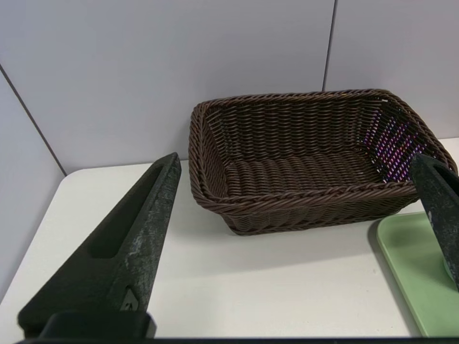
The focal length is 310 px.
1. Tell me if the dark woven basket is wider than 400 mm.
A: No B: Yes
A
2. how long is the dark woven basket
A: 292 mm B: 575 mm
A
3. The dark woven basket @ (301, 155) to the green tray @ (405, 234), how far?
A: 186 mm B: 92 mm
A
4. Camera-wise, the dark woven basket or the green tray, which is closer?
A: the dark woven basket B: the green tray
B
